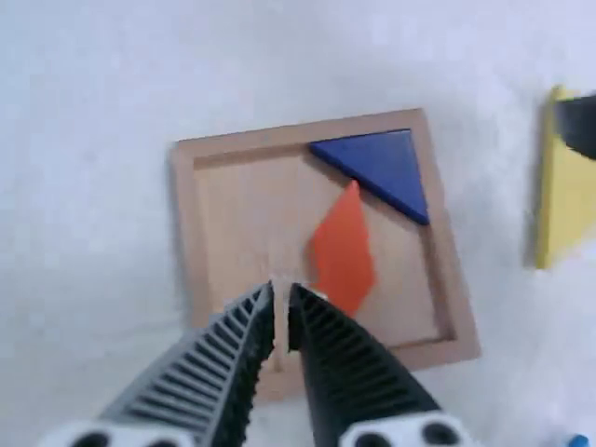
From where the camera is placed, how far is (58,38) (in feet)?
0.675

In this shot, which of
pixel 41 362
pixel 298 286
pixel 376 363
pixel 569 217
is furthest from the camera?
pixel 569 217

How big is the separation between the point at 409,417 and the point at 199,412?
40 mm

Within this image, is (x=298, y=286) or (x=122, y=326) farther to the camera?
(x=122, y=326)

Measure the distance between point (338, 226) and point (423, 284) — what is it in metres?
0.047

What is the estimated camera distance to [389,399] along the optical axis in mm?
84

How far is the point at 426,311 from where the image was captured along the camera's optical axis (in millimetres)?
190

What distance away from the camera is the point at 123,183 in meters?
0.195

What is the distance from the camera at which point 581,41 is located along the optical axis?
0.218 m

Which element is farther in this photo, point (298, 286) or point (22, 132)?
point (22, 132)

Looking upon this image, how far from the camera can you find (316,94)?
207 millimetres

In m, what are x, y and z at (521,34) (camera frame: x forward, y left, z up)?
(0.217, -0.116, 0.097)

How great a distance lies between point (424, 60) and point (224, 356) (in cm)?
18.0

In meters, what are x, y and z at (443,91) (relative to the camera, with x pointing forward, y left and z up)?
(0.210, -0.073, 0.065)

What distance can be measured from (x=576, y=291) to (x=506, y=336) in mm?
41

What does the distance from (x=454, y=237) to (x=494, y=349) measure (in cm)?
5.2

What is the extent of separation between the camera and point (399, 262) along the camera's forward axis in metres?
0.194

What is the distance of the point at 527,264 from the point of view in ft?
0.644

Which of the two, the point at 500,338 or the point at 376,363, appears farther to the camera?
the point at 500,338

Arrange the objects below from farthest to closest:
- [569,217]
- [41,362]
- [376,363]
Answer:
[569,217] → [41,362] → [376,363]

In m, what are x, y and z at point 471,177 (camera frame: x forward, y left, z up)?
(0.203, -0.084, 0.022)

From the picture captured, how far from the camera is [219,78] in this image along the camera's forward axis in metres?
0.206

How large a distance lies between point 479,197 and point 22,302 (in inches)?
8.35
